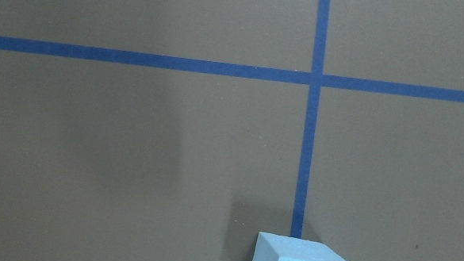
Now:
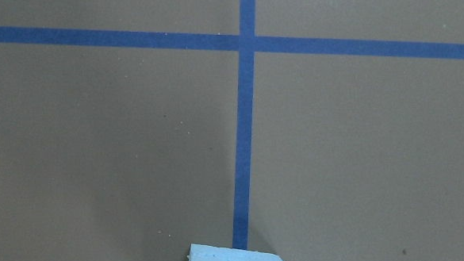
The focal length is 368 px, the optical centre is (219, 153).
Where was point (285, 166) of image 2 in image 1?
[335, 176]
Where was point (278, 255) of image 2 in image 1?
[324, 244]
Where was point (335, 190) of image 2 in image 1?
[371, 197]
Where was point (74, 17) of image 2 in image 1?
[185, 47]
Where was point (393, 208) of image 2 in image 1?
[412, 213]
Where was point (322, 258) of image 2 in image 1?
[356, 248]
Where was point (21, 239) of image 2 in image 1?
[128, 220]
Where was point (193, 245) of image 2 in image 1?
[260, 233]
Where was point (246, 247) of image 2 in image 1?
[300, 236]
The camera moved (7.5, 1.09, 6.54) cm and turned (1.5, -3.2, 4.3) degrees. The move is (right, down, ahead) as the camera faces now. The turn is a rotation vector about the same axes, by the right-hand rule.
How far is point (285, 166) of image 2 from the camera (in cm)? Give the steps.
Same point in image 1: (335, 176)
Lens distortion: small
Corrected for the turn = (335, 176) rotated by (-1.5, 3.2, -4.3) degrees = (360, 176)
Parallax in x = 360 − 285 = 75 px
Pixels from centre = 360 − 219 = 141 px
Depth = (focal length × move right − pixels from centre × move ahead) ÷ parallax = (368 × 7.5 − 141 × 6.54) ÷ 75 = (2760 − 922.14) ÷ 75 = 1837.86 ÷ 75 = 24.5 cm
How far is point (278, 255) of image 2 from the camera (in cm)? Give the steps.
Same point in image 1: (324, 244)
Lens distortion: small
Corrected for the turn = (324, 244) rotated by (-1.5, 3.2, -4.3) degrees = (354, 247)
Parallax in x = 354 − 278 = 76 px
Pixels from centre = 354 − 219 = 135 px
Depth = (focal length × move right − pixels from centre × move ahead) ÷ parallax = (368 × 7.5 − 135 × 6.54) ÷ 76 = (2760 − 882.9) ÷ 76 = 1877.1 ÷ 76 = 24.7 cm
